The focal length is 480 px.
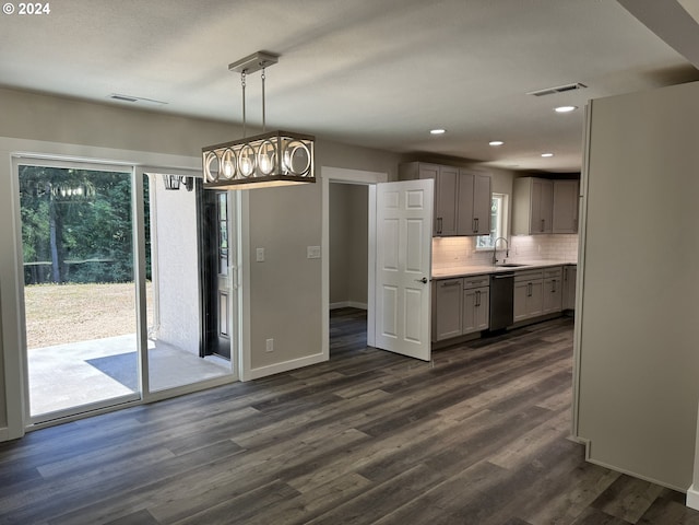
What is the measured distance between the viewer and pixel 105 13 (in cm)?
209

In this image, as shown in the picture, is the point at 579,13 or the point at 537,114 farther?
the point at 537,114

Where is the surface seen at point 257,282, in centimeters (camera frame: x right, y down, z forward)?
(-90, 20, 472)

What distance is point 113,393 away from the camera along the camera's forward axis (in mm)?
4039

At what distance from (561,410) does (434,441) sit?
4.21 feet

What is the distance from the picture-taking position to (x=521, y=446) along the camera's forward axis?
332 centimetres

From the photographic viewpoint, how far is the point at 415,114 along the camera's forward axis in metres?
4.01

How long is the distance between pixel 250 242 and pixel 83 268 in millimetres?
1436

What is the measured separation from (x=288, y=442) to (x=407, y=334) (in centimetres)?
246

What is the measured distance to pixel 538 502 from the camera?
2.63 metres

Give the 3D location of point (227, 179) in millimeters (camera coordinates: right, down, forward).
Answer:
(-680, -460, 2688)

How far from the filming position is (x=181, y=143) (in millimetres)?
4168

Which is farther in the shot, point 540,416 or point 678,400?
point 540,416

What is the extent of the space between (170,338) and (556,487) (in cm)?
342

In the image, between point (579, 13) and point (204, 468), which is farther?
point (204, 468)

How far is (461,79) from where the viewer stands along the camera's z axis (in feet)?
10.00

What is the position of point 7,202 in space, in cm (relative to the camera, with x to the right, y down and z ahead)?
(-236, -41, 332)

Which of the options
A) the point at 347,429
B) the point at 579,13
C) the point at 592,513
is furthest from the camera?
the point at 347,429

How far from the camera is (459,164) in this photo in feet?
22.9

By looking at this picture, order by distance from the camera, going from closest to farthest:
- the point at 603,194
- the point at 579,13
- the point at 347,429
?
the point at 579,13 < the point at 603,194 < the point at 347,429

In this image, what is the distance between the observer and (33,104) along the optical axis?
134 inches

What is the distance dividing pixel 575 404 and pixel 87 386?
12.2 feet

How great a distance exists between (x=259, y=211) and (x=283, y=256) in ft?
1.75
